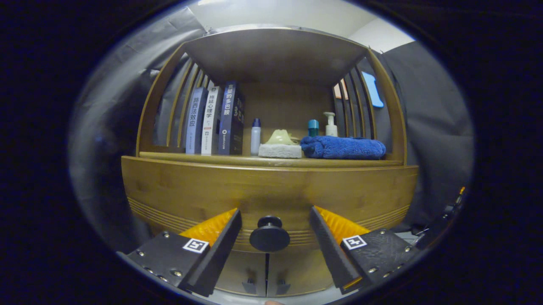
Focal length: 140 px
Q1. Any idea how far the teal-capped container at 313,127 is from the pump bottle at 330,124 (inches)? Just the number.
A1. 3.0

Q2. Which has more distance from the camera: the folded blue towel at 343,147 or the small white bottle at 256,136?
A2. small white bottle

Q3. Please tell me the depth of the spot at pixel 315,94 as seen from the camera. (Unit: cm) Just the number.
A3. 54.2

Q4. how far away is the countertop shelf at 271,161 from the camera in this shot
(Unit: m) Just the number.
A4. 0.176

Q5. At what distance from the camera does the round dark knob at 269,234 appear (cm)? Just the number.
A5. 11.8

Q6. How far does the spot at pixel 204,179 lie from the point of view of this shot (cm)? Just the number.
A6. 15.8

